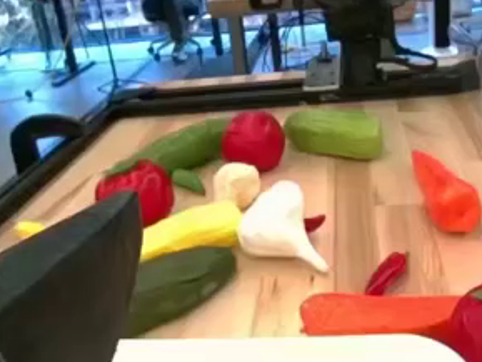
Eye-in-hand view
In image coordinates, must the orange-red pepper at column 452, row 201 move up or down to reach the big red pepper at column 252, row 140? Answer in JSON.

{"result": "up"}

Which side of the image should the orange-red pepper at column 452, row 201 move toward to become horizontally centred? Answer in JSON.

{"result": "left"}

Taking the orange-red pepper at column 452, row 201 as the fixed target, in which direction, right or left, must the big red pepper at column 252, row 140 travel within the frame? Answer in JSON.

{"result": "right"}

